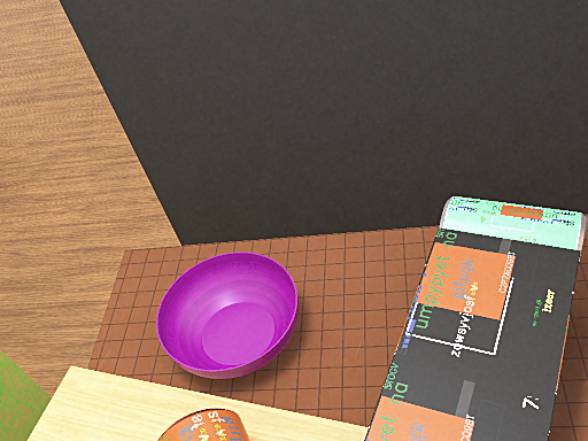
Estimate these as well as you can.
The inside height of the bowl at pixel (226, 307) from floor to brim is 1.7 in.
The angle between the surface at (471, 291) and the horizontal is 0 deg.
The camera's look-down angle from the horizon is 45 deg.
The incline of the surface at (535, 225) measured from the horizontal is 13 deg.
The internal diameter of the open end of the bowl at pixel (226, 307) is 5.1 in.
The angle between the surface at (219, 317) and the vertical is 89 deg.
